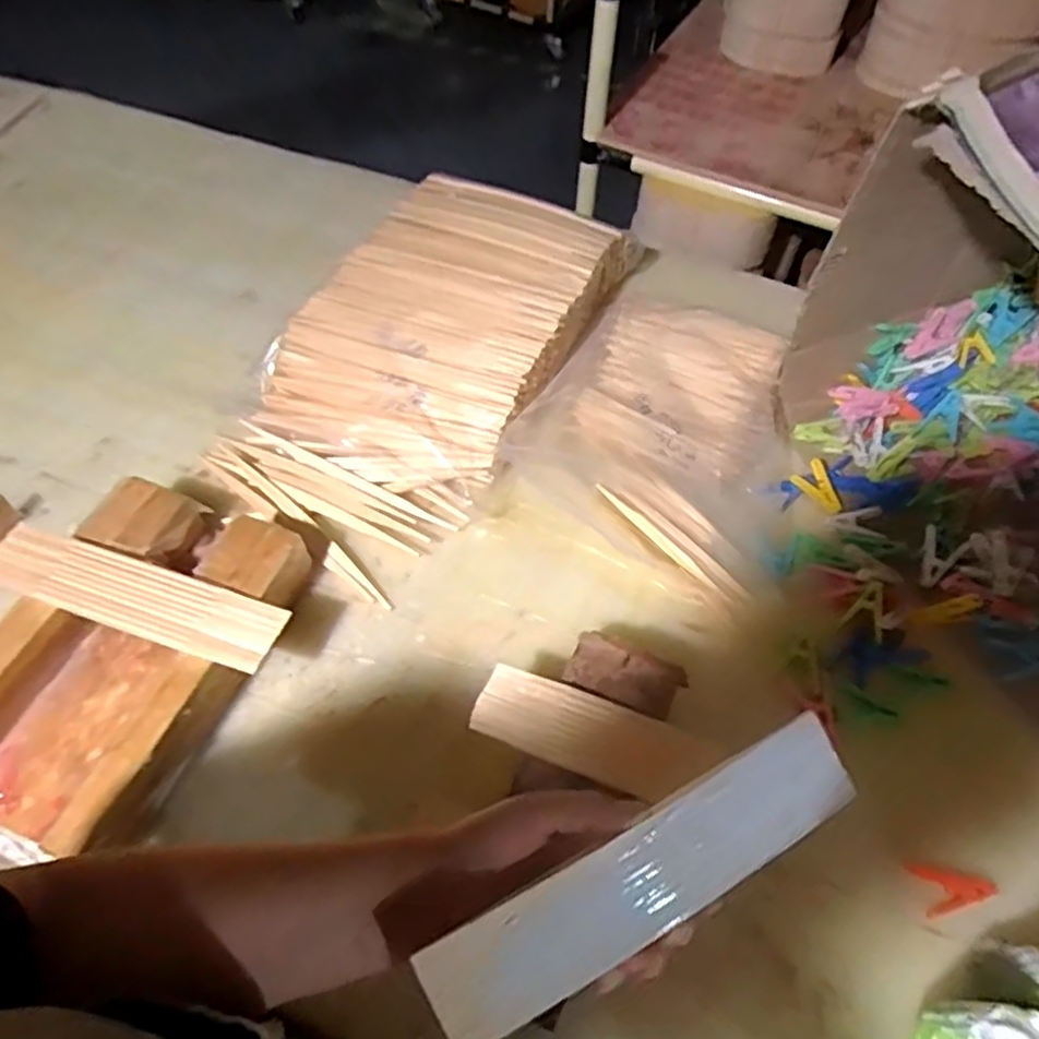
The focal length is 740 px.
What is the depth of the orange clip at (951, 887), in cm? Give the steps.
Edge pixels: (904, 866), (997, 892)
Physical size ≈ 6.8 cm
Size in the image = √((997 − 904)² + (892 − 866)²) = 97 px
Distance = focal length × physical size ÷ size in the image = 740 × 6.8 ÷ 97 = 51.9 cm
